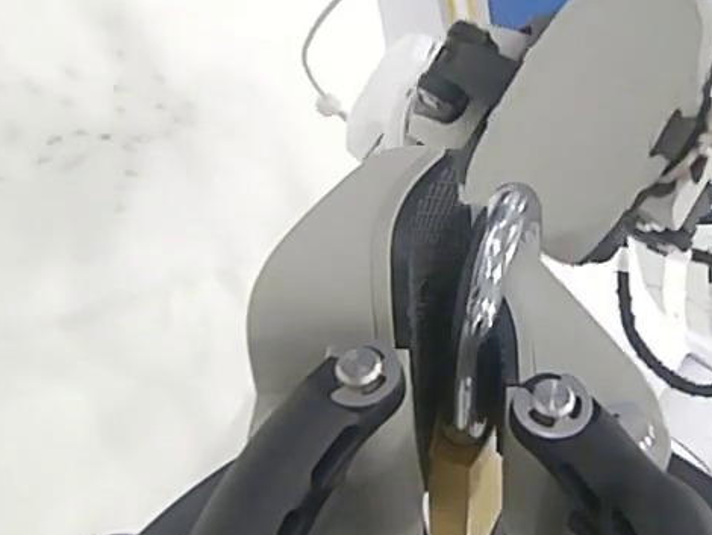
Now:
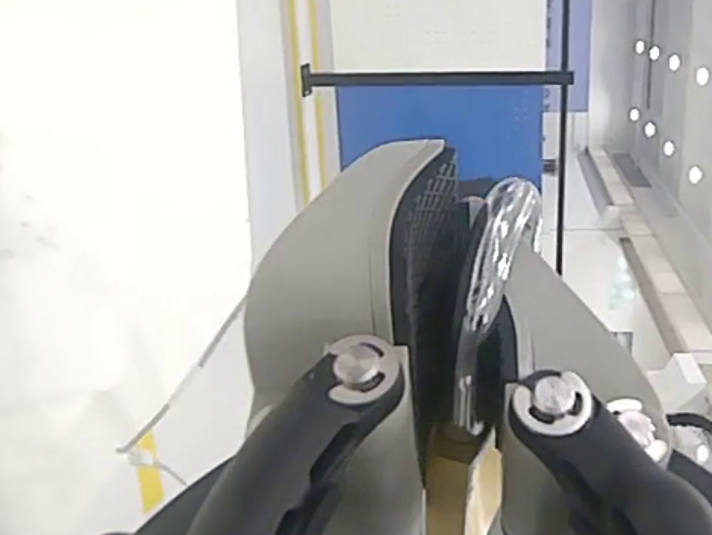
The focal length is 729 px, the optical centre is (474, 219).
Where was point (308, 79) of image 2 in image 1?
out of view
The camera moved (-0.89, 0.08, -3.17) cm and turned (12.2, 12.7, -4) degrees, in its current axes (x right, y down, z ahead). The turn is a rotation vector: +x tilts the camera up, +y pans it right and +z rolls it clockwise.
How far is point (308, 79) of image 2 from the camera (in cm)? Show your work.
Same point in image 1: out of view, so can't triangulate
Estimated depth ≈ 307.6 cm
